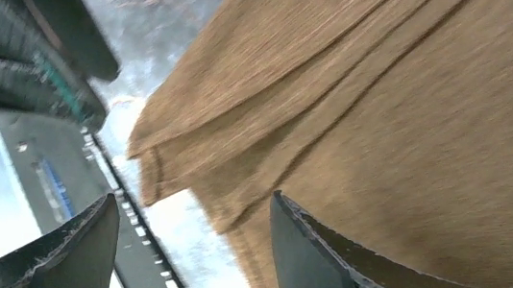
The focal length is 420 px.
how far sideways is the cloth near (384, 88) from the tool tip
(A) left: 2.7 in
(B) right: 2.7 in
Answer:
B
What's the approach distance from the fingertips to the cloth?
(A) 1.3 in
(B) 0.6 in
Answer:
A
